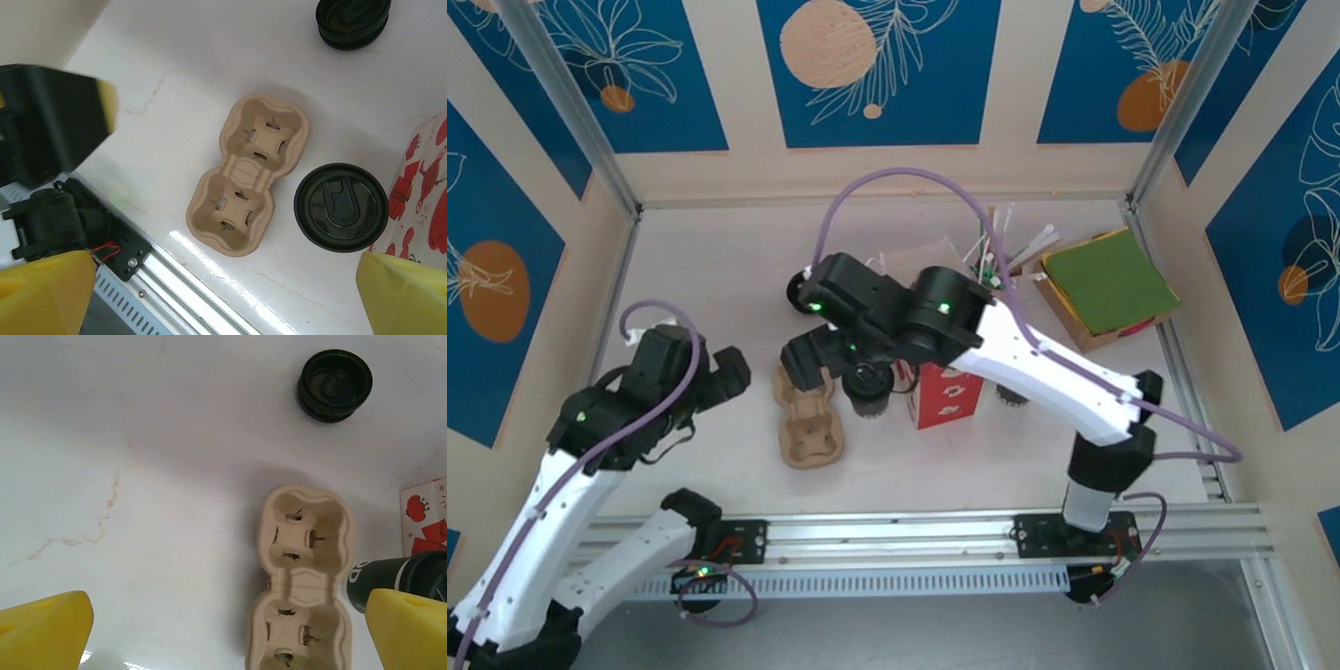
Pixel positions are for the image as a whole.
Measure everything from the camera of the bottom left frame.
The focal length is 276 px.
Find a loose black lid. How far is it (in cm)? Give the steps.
Pixel: (334, 386)
Opposite edges: (316, 419), (350, 352)
Size in the image = √((350 - 316)² + (419 - 352)²) = 75 px
Real size ≈ 9.4 cm
Distance from the camera = focal length · real size / size in the image = 276 · 9.4 / 75 = 34.6 cm
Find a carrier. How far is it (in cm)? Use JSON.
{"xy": [303, 571], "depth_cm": 28.0}
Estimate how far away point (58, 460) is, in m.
0.300
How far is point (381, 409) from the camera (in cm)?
41.8
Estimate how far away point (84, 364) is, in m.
0.328
